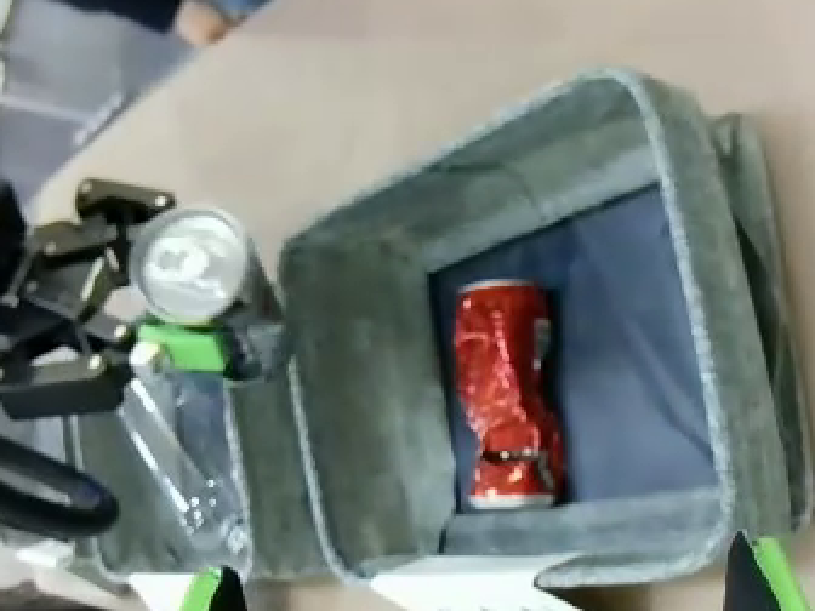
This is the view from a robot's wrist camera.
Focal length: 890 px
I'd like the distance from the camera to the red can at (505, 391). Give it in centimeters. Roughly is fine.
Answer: 49 centimeters
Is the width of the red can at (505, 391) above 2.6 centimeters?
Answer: yes
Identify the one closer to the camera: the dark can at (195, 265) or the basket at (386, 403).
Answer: the dark can
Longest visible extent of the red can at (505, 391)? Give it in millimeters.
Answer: 126 millimeters
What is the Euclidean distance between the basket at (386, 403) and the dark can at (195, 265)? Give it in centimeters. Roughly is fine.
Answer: 24 centimeters
